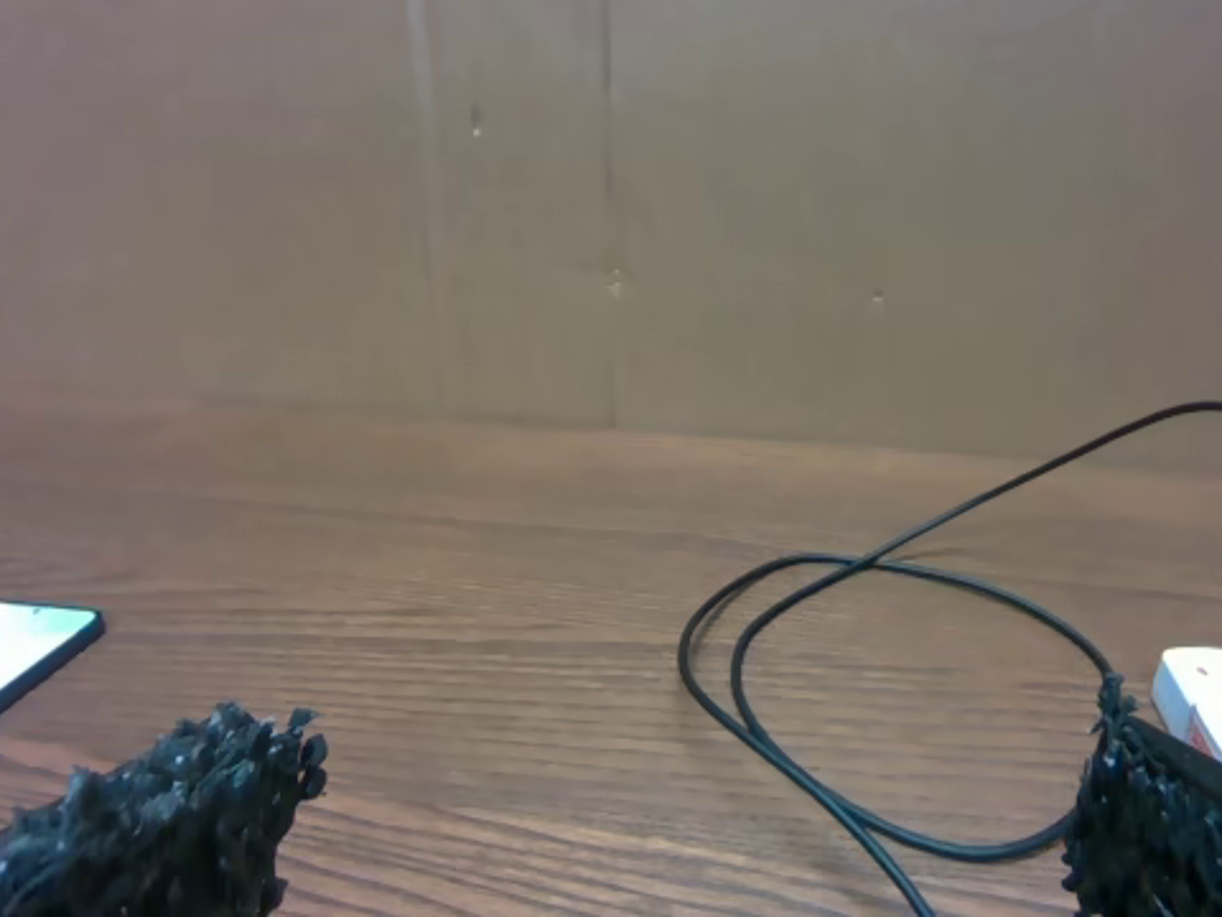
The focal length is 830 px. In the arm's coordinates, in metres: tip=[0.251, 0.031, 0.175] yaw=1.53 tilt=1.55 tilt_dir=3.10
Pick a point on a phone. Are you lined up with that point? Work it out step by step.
Phone: at (1, 648)
Where the gripper would land, going straight down: below the image
Gap right in the image ~ -0.330 m
Gap up in the image ~ 0.239 m
Image right, in the arm's axes = (cos(yaw), sin(yaw)) = (cos(1.53), sin(1.53)) = (0.041, 0.999)
Image up, in the arm's axes = (-sin(yaw), cos(yaw)) = (-0.999, 0.041)
Move = gap right * image right + gap up * image up = -0.330 * (0.041, 0.999) + 0.239 * (-0.999, 0.041) = (-0.252, -0.320) m
Goal = tip + move = (0.251, 0.031) + (-0.252, -0.320) = (-0.001, -0.289) m
Distance to move = sqrt((-0.252)**2 + (-0.320)**2) = 0.407 m
Lined up (within 0.02 m)? 0.407 >= 0.02, so no
